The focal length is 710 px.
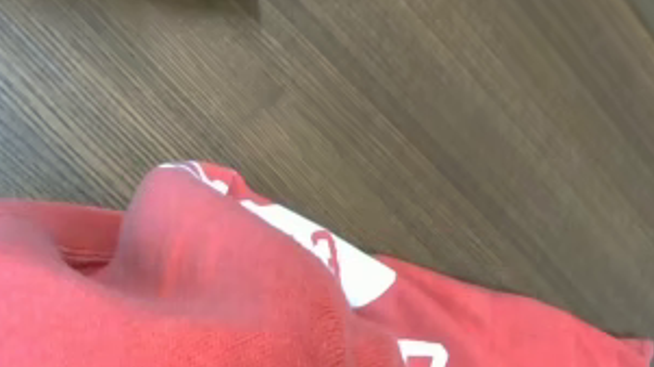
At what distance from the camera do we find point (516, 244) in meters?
0.408

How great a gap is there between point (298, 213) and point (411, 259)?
69 millimetres

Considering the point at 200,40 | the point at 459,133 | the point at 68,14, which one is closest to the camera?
the point at 68,14

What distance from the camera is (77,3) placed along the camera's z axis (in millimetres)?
308

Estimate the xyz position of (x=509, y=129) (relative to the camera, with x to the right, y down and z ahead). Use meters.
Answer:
(0.111, -0.033, 0.426)

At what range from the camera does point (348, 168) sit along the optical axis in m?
0.360

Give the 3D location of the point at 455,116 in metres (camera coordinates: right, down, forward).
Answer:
(0.074, -0.039, 0.405)

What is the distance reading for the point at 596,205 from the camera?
45.2 cm

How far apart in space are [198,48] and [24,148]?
9.1 centimetres

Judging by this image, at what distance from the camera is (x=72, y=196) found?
29.0 cm

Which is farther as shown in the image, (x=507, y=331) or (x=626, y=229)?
(x=626, y=229)

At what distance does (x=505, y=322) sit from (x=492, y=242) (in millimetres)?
47

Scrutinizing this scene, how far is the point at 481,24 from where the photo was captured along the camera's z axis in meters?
0.433

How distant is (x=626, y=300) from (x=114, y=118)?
1.100ft

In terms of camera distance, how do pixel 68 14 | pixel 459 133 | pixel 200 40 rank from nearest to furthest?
pixel 68 14, pixel 200 40, pixel 459 133

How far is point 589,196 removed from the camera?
45.0 cm

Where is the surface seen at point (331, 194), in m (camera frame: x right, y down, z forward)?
(0.003, 0.006, 0.351)

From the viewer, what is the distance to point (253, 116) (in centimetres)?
33.9

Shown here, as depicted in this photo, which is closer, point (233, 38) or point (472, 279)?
point (233, 38)

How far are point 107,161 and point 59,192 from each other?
0.076ft

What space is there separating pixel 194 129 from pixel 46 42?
70 mm

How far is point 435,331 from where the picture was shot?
13.87 inches
